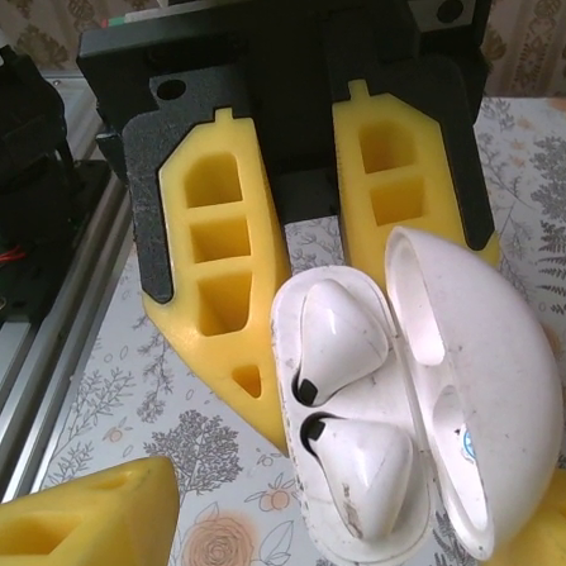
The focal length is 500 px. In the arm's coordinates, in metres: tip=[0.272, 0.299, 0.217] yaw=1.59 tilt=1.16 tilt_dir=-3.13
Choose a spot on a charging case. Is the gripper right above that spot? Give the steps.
Charging case: at (513, 380)
Where the gripper would land: (321, 479)
Offset right in the image ≈ 0.023 m
Offset up in the image ≈ -0.003 m
Image right, in the arm's axes = (cos(yaw), sin(yaw)) = (cos(1.59), sin(1.59)) = (-0.019, 1.000)
Image up, in the arm's axes = (-sin(yaw), cos(yaw)) = (-1.000, -0.019)
Move = offset right × image right + offset up × image up = 0.023 × (-0.019, 1.000) + (-0.003) × (-1.000, -0.019) = (0.003, 0.023) m
New position = tip + move = (0.272, 0.299) + (0.003, 0.023) = (0.275, 0.322) m
Distance to move = √(0.003² + 0.023²) = 0.023 m
Lined up (within 0.02 m)? 0.023 ≥ 0.02, so no
